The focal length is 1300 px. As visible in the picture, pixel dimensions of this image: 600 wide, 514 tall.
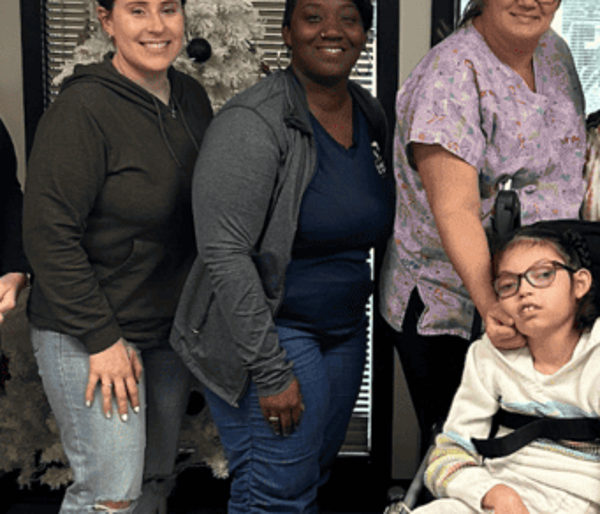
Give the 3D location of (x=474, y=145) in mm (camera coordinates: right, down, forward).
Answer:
(336, -215, 2499)

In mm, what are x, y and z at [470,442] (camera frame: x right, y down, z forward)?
(325, 354, 2443)

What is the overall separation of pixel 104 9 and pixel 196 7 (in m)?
0.62

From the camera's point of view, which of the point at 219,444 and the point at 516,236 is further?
the point at 219,444

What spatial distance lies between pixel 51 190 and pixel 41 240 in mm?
100

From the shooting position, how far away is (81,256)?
263 cm

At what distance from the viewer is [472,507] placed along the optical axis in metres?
2.33

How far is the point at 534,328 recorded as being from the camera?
7.75ft

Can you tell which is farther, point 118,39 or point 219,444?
point 219,444

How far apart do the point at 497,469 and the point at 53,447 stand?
137cm

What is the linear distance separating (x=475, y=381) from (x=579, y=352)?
21 cm

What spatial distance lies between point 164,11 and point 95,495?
1018 mm

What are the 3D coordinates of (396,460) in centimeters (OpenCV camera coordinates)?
(30, 64, 403)

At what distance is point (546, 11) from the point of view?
251cm

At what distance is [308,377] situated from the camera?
2710mm

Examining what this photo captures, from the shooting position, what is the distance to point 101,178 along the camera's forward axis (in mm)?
2628

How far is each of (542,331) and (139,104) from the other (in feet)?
3.12

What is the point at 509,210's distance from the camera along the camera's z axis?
8.05 ft

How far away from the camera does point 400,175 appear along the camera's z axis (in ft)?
8.71

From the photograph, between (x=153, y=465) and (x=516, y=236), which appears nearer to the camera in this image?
(x=516, y=236)

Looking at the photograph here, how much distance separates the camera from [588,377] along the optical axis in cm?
236
